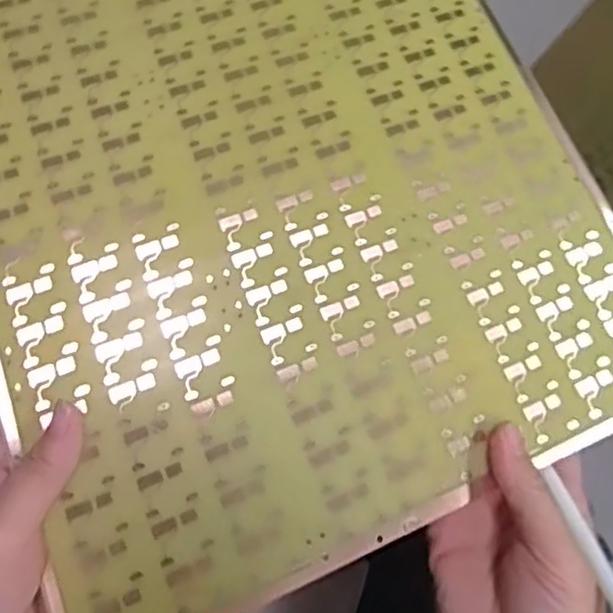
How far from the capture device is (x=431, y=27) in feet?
1.188

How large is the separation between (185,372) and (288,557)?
88 mm

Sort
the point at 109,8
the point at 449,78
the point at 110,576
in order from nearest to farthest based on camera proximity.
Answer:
the point at 110,576 < the point at 109,8 < the point at 449,78

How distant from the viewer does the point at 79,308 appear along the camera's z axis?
0.296 metres

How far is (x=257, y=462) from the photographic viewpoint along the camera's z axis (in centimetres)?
30.6

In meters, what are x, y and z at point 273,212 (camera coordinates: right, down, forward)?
(-0.019, -0.050, 0.323)

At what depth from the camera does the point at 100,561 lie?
0.285 m

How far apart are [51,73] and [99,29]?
37 millimetres

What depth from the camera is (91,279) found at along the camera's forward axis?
299 mm

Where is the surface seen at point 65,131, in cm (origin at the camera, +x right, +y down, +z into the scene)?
(-12.4, -9.0, 30.3)

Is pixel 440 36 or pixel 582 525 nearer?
pixel 582 525

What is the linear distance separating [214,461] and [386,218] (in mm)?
144

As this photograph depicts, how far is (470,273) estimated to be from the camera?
34.3 cm

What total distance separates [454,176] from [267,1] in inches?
5.71

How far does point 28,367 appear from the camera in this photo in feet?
0.940

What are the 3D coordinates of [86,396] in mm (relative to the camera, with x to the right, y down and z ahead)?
(-100, 38, 291)

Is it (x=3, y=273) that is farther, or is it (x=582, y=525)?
(x=582, y=525)

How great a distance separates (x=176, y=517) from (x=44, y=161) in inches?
6.89

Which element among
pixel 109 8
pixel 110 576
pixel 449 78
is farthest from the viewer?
pixel 449 78

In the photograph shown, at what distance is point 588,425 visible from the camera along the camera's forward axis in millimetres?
344

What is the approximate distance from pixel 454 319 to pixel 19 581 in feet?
0.734

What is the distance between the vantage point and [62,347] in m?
0.292

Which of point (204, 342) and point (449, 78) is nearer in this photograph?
point (204, 342)
